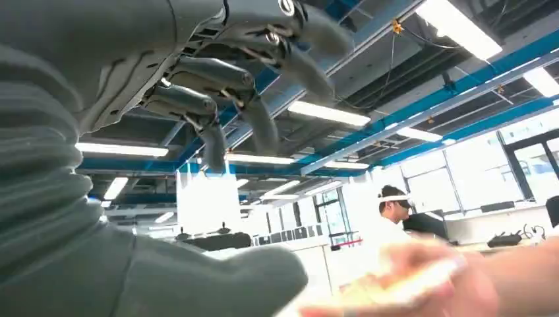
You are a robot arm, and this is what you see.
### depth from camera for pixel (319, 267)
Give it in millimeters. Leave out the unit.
464

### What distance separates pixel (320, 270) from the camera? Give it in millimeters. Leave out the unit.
465

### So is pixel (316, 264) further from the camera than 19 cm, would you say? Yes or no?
yes

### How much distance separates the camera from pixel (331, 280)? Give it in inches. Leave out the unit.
18.6

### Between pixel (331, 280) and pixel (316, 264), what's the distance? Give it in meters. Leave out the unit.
0.040

